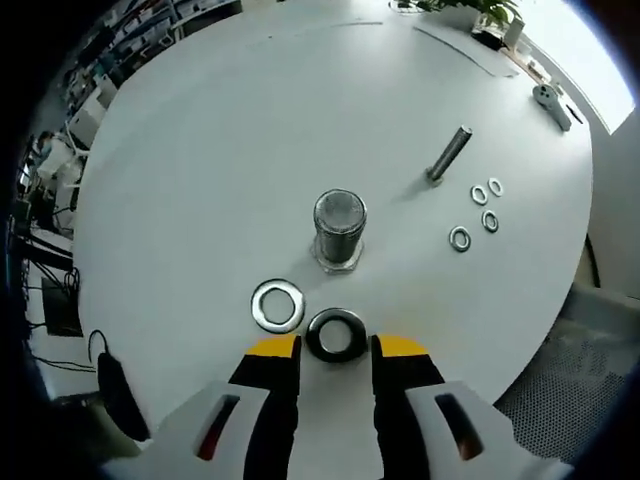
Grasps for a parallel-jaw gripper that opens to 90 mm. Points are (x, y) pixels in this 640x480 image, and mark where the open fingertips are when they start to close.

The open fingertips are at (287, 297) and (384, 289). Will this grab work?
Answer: No

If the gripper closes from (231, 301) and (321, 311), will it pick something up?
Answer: No

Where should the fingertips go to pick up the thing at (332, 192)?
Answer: [[300, 237], [373, 235]]

